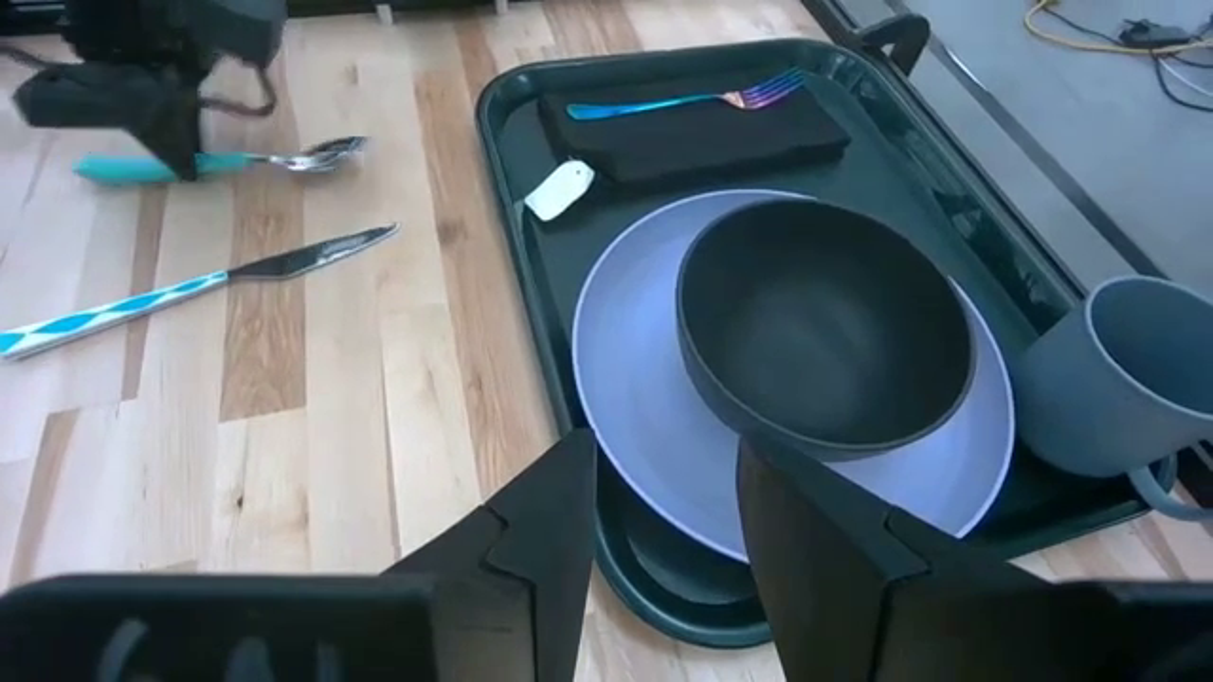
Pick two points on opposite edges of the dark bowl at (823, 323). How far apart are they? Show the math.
Actual span ≈ 14.7 cm
Edges: (679, 283), (969, 379)
Apparent span = √((969 - 679)² + (379 - 283)²) = 305 px
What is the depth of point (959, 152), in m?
0.498
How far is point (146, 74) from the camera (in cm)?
34.7
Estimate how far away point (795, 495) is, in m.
0.079
